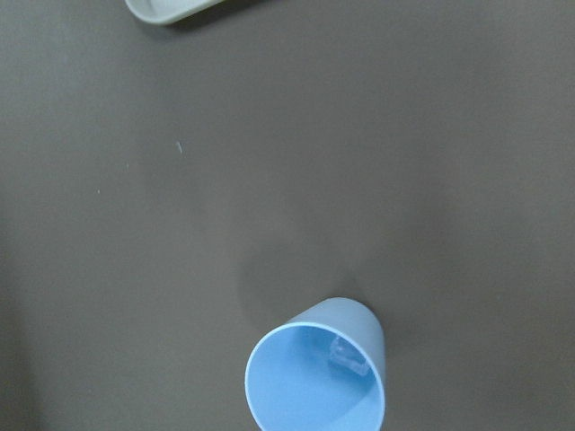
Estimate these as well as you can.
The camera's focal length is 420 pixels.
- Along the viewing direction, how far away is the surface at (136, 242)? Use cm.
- About 34.7 cm from the camera.
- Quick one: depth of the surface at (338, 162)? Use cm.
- 28.5 cm from the camera.
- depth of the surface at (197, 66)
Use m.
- 0.315 m.
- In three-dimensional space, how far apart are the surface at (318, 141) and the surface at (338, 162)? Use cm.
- It's about 2.0 cm.
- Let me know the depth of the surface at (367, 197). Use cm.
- 28.0 cm, roughly.
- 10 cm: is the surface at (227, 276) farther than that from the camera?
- yes
